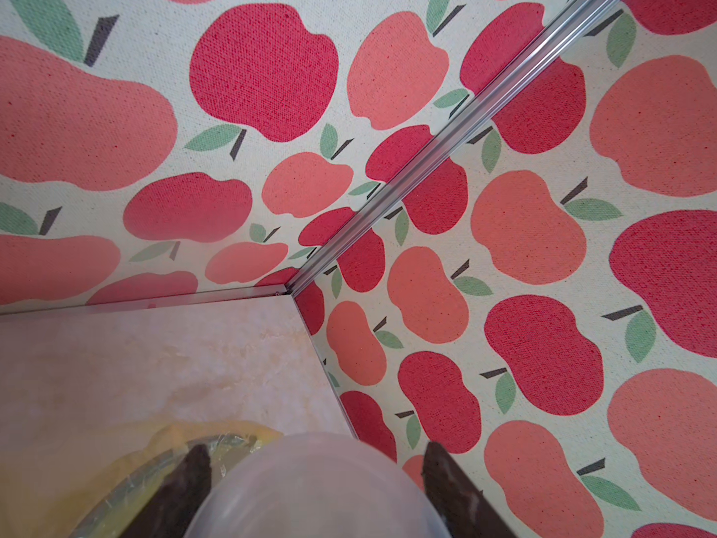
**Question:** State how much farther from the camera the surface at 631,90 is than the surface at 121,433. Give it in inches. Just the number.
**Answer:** 5.2

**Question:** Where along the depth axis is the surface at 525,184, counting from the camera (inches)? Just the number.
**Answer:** 23.5

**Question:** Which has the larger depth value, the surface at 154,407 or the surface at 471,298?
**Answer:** surface at 471,298

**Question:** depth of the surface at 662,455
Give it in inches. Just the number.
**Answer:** 20.3

